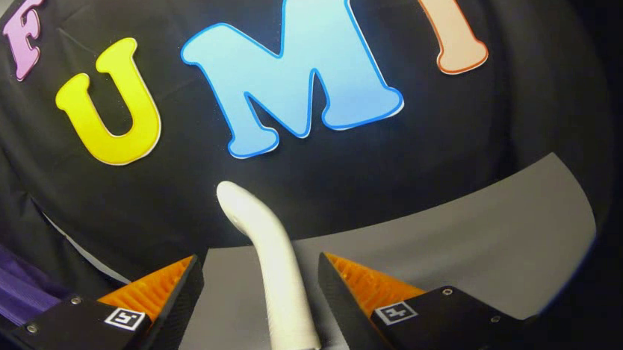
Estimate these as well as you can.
Less than 400 mm from the camera: is that where the grey table at (442, 241) is?
yes

Tell me: the surface at (346, 24) or the surface at (98, 214), which is nearer the camera?
the surface at (346, 24)

Need depth of the surface at (411, 188) from the camera. Roughly is fine.
521 mm

depth of the surface at (308, 86)
Roughly is fine.
409 mm

